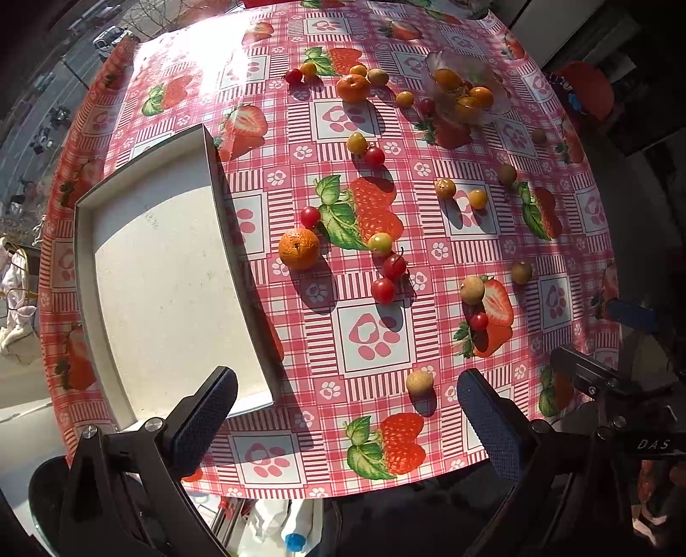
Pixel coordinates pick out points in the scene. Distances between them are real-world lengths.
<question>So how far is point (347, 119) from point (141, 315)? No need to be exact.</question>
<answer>The distance from point (347, 119) to point (141, 315) is 315 millimeters.</answer>
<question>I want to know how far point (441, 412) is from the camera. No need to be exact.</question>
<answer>The estimated depth of point (441, 412) from the camera is 247 millimeters.</answer>
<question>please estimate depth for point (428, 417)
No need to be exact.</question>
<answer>The image puts point (428, 417) at a depth of 245 millimeters.</answer>
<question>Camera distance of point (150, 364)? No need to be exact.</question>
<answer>The distance from the camera to point (150, 364) is 220 millimeters.</answer>
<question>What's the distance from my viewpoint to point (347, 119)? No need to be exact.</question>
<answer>The image puts point (347, 119) at a depth of 256 millimeters.</answer>
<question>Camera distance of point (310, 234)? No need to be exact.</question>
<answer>Point (310, 234) lies at roughly 221 millimeters from the camera.</answer>
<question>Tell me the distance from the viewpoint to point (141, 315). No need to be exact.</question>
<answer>The z-distance from the camera to point (141, 315) is 221 millimeters.</answer>
